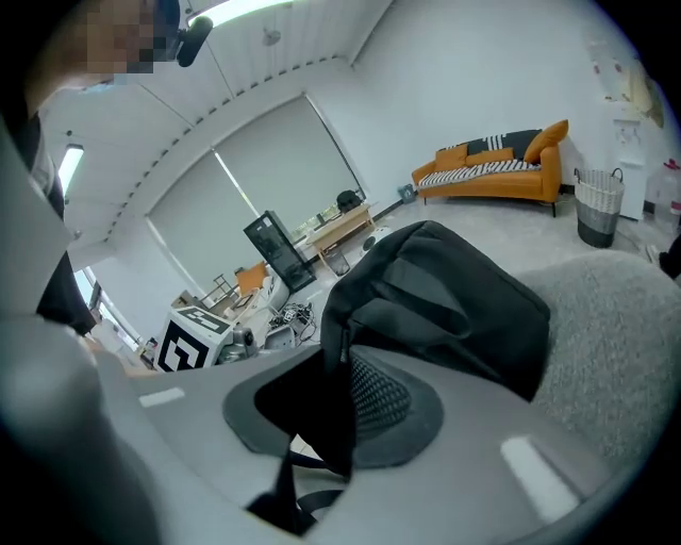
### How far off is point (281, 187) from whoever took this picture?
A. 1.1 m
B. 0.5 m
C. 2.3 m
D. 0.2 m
C.

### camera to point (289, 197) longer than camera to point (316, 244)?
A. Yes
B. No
A.

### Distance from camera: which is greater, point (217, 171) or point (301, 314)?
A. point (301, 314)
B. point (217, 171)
B.

